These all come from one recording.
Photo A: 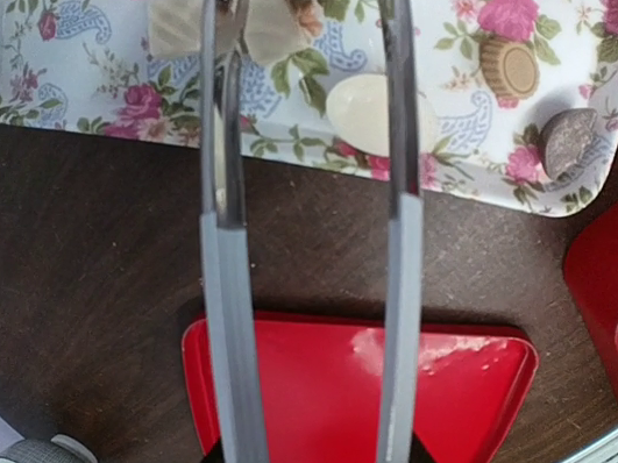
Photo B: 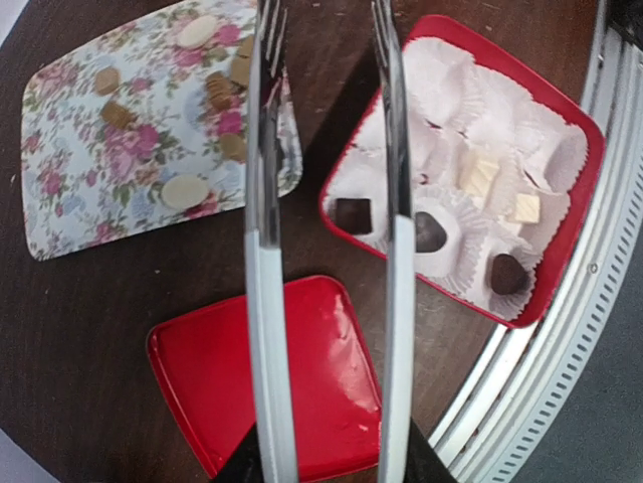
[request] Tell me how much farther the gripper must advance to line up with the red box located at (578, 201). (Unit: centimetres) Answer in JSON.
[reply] {"answer_cm": 15.6}
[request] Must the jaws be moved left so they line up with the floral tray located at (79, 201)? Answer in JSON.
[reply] {"answer": true}
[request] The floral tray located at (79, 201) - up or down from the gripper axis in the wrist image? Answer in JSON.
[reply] {"answer": "up"}
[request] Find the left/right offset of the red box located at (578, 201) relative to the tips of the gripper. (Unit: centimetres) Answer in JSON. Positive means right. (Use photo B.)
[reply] {"right_cm": 19.6}
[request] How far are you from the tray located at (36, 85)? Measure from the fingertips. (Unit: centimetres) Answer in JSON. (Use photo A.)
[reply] {"answer_cm": 19.2}
